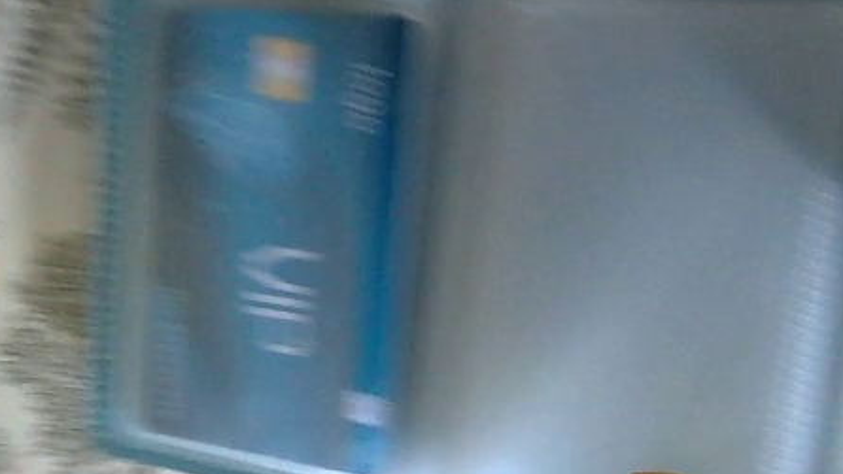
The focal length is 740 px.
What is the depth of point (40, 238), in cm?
17.6
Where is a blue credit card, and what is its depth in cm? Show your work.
Pixel: (282, 99)
Edges: (265, 454), (284, 12)
Apparent span = √((284 − 265)² + (454 − 12)²) = 442 px
Real span ≈ 8.6 cm
Depth = focal length × real span / apparent span = 740 × 8.6 / 442 = 14.4 cm
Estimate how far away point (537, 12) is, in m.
0.124
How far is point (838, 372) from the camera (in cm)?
11.1
